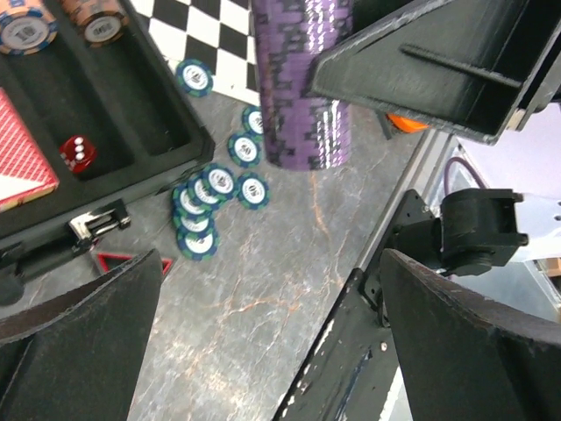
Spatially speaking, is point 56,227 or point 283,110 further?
point 56,227

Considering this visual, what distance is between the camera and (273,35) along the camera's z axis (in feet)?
0.450

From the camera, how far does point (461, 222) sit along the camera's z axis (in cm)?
40.3

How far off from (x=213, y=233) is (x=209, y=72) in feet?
0.561

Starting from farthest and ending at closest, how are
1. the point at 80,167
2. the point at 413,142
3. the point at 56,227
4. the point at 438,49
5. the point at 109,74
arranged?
the point at 413,142 > the point at 109,74 > the point at 80,167 > the point at 56,227 > the point at 438,49

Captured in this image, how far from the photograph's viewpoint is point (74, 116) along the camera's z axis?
265 mm

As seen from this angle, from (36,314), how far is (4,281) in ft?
0.546

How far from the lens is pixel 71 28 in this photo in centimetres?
26.0

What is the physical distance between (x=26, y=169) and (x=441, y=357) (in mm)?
225

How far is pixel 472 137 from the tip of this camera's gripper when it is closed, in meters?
0.095

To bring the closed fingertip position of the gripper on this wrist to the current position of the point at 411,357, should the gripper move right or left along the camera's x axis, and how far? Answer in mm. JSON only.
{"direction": "right", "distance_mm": 45}

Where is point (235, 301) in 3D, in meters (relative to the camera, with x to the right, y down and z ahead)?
(-0.042, 0.084, 0.349)

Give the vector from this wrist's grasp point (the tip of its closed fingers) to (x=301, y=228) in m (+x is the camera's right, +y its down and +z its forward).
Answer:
(0.028, 0.001, 0.271)

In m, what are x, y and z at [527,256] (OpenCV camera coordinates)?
(0.256, 0.048, 0.394)

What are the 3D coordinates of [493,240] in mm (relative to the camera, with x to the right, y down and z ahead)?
(213, 30, 380)

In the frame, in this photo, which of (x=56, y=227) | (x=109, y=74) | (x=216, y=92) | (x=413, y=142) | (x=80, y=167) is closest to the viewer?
(x=56, y=227)

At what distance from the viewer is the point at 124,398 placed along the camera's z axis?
112 mm

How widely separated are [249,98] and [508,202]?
29.7cm

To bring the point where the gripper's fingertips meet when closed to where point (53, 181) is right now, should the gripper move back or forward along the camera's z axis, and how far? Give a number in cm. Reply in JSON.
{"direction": "forward", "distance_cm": 6.9}

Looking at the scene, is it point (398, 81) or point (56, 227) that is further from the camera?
point (56, 227)

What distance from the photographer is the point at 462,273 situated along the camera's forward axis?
42.4 centimetres

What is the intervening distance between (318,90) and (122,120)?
177 millimetres

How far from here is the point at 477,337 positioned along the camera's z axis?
0.080m

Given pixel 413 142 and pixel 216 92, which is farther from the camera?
pixel 413 142

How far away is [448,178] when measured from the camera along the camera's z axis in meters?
0.645

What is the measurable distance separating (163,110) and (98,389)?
0.808 feet

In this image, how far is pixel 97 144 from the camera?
0.267 metres
